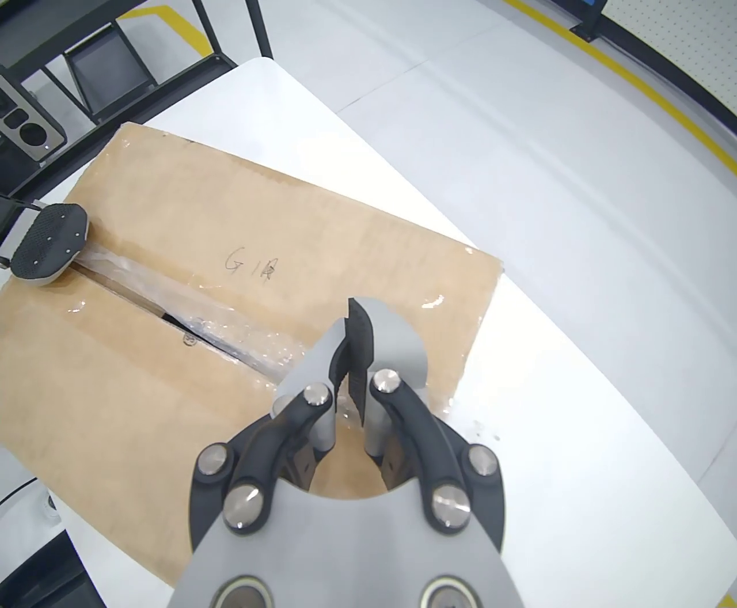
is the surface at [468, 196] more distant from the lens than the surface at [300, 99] Yep.
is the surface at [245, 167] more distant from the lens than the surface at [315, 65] Nope.
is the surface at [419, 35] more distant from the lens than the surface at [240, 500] Yep.
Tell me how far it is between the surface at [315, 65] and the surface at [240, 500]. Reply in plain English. Best guess: 160.8 centimetres.
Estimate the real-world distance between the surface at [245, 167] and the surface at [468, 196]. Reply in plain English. 98.0 centimetres or so.
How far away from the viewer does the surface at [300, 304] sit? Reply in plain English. Estimated at 16.1 centimetres.
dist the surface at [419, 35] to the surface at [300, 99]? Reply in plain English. Just about 127.5 centimetres.
